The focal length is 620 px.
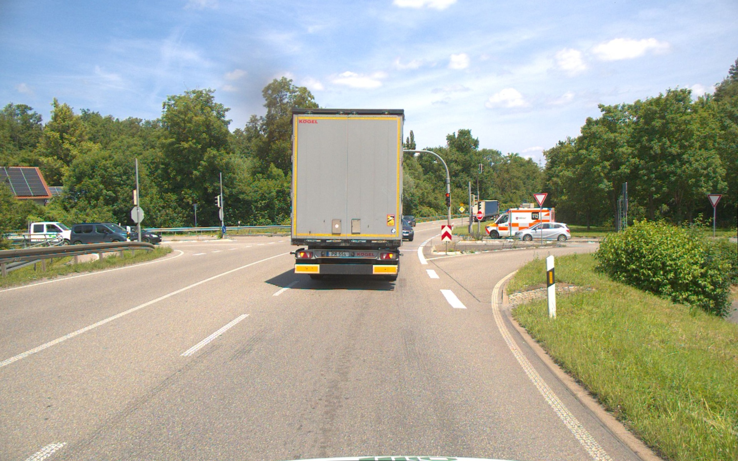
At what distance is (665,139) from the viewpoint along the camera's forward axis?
56.6 metres

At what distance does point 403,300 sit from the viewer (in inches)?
536

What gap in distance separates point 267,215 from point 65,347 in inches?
2555

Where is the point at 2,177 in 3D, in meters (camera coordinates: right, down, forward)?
(-15.80, -2.01, 26.31)

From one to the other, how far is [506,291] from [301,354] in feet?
24.1

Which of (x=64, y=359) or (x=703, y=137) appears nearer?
(x=64, y=359)

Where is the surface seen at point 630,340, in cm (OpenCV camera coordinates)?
(306, 130, 741)

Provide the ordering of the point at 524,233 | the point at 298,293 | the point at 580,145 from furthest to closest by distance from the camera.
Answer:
the point at 580,145 → the point at 524,233 → the point at 298,293

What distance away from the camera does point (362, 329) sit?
9055 mm

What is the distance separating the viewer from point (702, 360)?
6821 millimetres

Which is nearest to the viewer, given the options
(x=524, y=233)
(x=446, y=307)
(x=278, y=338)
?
(x=278, y=338)

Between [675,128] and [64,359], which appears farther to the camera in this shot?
[675,128]

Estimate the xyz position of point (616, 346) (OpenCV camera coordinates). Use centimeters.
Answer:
(290, 138, 747)

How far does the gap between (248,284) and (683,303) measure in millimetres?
9788

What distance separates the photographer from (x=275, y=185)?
74.3 meters

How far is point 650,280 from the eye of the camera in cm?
1452

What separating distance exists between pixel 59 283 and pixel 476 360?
12.1 m

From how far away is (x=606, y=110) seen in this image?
204 feet

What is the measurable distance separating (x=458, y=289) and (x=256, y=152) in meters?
67.7

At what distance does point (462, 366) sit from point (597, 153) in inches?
2271

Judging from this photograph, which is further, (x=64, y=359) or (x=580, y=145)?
(x=580, y=145)

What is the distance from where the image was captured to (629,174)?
58.9 meters

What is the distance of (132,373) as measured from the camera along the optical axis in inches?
253
